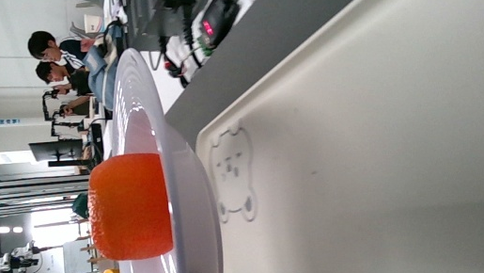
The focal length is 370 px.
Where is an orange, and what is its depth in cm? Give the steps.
Position in the image: (128, 202)
Endpoints: (122, 156), (134, 259)
Size in pixels = √((134 − 122)² + (259 − 156)²) = 104 px
Actual size ≈ 6.1 cm
Distance from the camera = focal length × actual size ÷ size in pixels = 370 × 6.1 ÷ 104 = 21.7 cm
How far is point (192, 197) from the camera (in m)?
0.15
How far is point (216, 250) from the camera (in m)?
0.16
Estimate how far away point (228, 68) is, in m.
0.39
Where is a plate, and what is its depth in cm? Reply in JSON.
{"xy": [142, 130], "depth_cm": 23.8}
